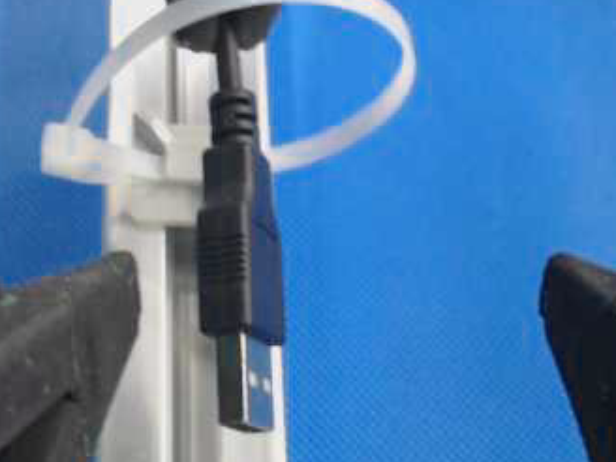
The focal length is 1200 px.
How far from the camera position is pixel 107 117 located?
0.210 m

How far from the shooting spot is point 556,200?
9.85 inches

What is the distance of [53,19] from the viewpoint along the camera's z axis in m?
0.255

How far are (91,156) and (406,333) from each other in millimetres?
72

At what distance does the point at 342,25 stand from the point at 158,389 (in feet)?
0.363

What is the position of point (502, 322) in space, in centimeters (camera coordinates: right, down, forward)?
(3.8, 1.8, 23.3)

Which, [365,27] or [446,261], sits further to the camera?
[365,27]

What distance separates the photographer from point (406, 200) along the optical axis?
0.245m

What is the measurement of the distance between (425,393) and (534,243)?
0.139 feet

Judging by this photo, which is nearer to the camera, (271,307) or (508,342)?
(271,307)

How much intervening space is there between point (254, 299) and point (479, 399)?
0.254ft

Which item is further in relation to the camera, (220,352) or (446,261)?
(446,261)

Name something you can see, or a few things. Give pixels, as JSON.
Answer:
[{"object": "thin black wire", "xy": [231, 115]}]

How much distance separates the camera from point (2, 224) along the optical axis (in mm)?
228

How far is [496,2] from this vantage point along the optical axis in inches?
10.89

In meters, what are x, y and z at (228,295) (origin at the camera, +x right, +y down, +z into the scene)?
(-0.011, 0.009, 0.160)

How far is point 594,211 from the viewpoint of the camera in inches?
9.85

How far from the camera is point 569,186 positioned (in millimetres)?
252
